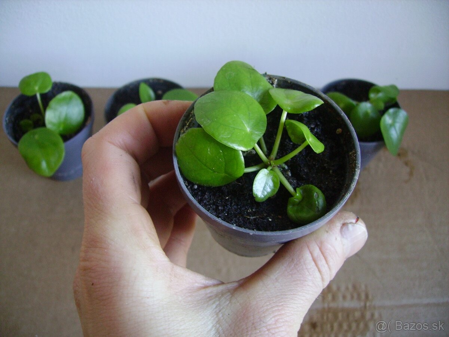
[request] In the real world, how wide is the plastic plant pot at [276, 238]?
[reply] 7.7 cm
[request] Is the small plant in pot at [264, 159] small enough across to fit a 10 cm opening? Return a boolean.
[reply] true
